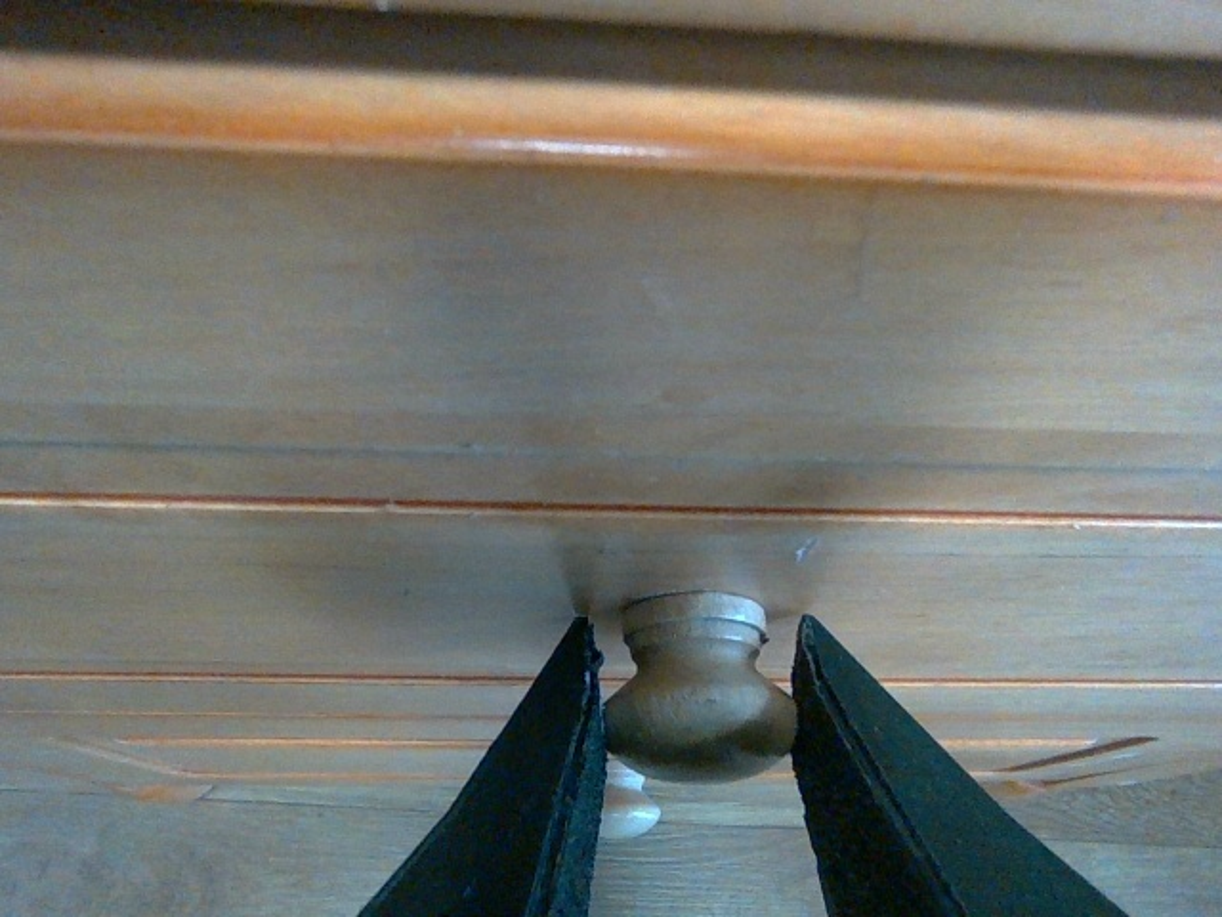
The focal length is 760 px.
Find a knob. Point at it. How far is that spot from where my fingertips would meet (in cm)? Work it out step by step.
Where the fingertips would meet: at (672, 638), depth ~ 10.0 cm
Knob: at (697, 717), depth ~ 8.4 cm
Forward = object depth - fingertip depth = 8.4 - 10.0 = -1.6 cm
Right of the fingertips ~ 0.2 cm
Down from the fingertips ~ 0.5 cm
Straight-line distance = sqrt(forward**2 + right**2 + down**2) = sqrt((-1.6)**2 + 0.2**2 + 0.5**2) = 1.7 cm
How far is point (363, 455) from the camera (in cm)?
6.1
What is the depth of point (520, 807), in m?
0.066
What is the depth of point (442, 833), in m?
0.064
